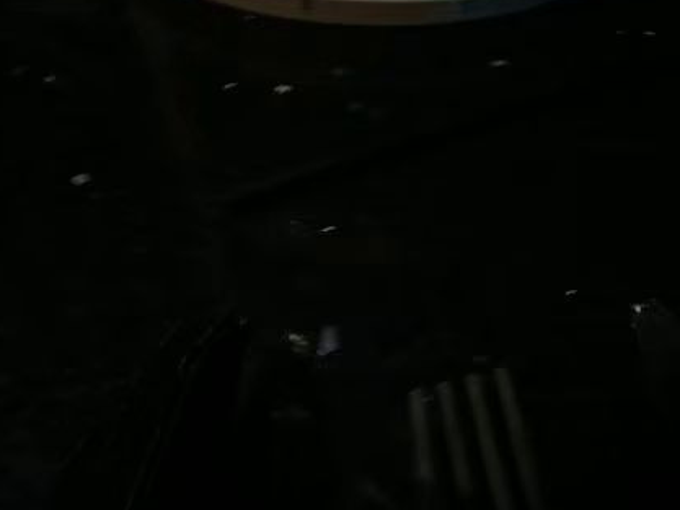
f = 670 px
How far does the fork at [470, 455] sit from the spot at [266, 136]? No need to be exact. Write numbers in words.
Four inches.
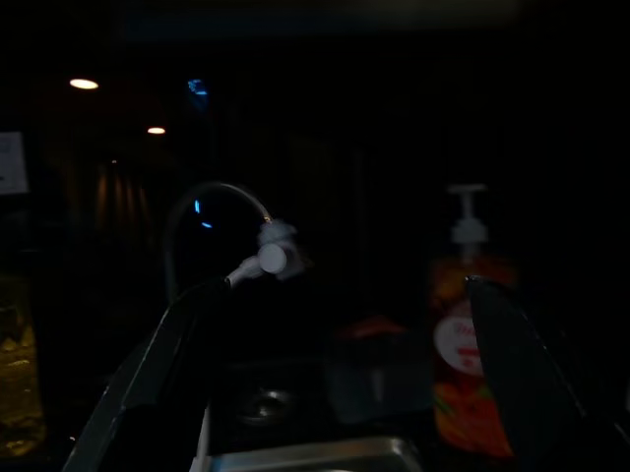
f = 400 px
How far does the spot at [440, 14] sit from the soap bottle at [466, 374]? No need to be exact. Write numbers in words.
Eighteen inches.
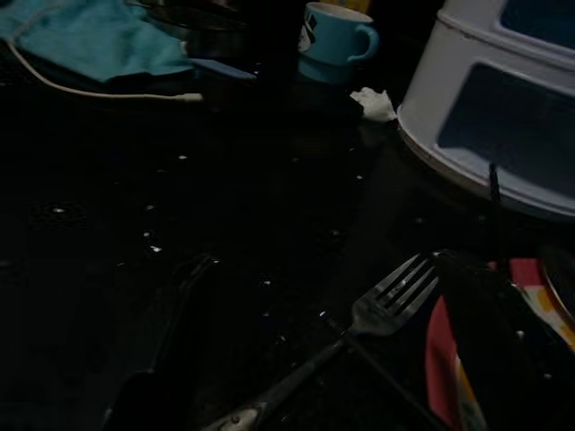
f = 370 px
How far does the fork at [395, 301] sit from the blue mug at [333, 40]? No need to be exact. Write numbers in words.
Fourteen inches.
